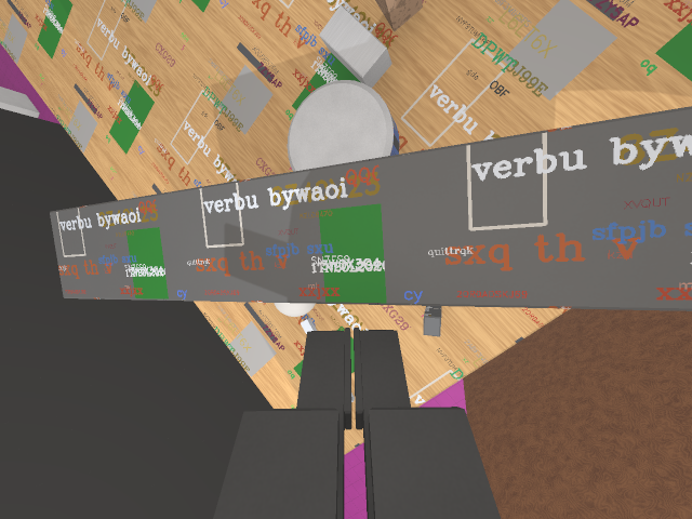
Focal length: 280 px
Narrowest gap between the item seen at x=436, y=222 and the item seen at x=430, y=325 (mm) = 34 mm
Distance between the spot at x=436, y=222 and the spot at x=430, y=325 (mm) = 120 mm
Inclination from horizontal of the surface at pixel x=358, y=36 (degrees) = 0 deg
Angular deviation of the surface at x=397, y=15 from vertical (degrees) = 0 deg
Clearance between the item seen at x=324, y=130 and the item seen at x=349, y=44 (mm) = 6 mm
